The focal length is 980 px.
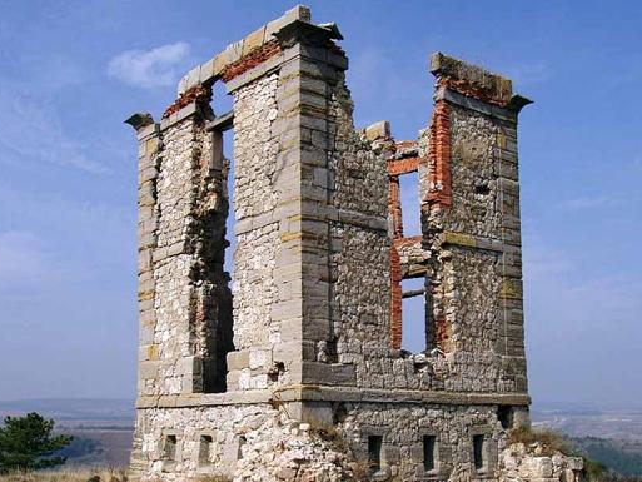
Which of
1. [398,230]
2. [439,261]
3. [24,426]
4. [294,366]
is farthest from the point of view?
[24,426]

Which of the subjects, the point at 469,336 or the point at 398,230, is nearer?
the point at 469,336

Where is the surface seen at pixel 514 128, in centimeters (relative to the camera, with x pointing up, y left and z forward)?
(180, -311, 1573)

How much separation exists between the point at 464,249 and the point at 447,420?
2541mm

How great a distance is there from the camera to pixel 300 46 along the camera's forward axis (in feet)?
42.2

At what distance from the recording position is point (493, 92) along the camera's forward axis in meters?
15.3

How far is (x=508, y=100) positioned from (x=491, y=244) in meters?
2.40

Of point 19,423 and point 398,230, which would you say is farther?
point 19,423

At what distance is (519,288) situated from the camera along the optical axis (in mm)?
15249

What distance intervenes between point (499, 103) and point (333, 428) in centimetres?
615

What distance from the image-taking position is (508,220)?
15.3 metres

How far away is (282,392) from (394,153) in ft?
26.6

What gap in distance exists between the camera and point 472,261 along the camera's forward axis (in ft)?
47.9

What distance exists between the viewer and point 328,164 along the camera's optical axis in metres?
12.9

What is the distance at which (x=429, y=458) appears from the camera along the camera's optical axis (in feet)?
43.9

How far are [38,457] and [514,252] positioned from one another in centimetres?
1540

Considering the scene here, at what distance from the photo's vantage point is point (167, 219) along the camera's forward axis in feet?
51.3

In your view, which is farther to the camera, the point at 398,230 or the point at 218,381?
the point at 398,230

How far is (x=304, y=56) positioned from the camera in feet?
42.3

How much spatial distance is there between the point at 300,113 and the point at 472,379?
15.3 feet

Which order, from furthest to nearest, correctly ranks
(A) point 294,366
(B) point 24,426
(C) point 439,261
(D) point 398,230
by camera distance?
(B) point 24,426 → (D) point 398,230 → (C) point 439,261 → (A) point 294,366

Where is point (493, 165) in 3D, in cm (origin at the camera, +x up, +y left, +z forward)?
(117, -269, 1526)

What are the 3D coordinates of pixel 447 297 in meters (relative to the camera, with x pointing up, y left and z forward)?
(-0.82, -1.84, 14.24)
